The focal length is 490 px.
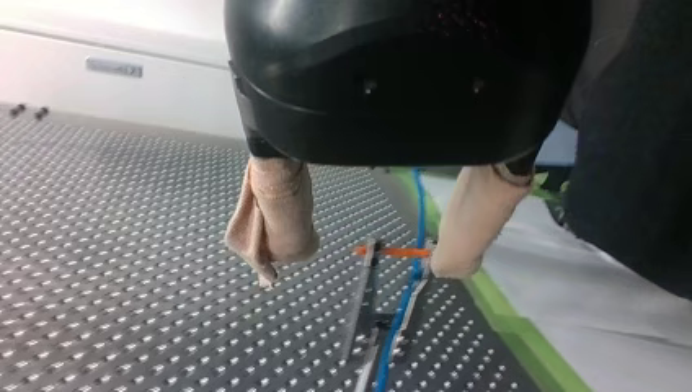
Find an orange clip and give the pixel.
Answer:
(392, 252)

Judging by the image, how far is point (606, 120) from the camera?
0.79 m

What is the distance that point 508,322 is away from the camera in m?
0.48

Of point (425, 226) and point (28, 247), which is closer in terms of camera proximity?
point (28, 247)

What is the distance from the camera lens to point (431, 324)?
1.472 feet

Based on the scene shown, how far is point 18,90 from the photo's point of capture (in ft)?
3.58

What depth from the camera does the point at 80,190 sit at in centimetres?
53.1

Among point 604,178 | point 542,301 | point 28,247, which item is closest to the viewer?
point 28,247

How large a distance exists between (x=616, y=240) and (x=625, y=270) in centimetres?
6.7

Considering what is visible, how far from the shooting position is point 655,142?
28.52 inches

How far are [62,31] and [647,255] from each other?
1203 mm

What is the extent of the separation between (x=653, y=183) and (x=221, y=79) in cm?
92.2

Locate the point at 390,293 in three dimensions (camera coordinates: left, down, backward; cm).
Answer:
(-3.8, 7.9, -48.2)

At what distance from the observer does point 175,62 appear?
1.15 m

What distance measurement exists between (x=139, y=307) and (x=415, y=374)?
217 mm

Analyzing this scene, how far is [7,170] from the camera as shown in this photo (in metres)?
0.53

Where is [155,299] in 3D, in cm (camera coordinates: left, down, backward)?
(15.5, 7.0, -39.3)

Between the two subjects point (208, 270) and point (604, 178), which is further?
point (604, 178)

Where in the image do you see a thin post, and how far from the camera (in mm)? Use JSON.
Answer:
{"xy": [364, 301], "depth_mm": 210}

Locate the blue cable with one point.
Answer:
(405, 298)
